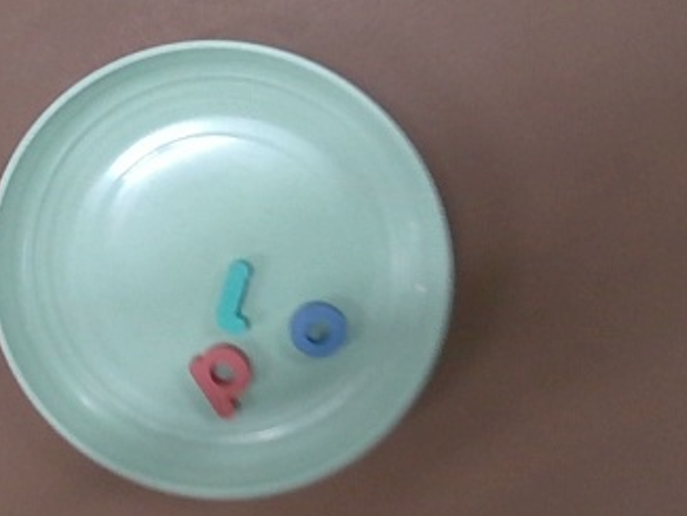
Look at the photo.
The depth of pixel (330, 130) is 13.6 inches.
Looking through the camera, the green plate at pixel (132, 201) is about 13.9 inches away.
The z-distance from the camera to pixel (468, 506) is 15.6 inches.
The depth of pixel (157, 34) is 13.7 inches.
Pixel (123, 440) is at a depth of 14.2 inches.
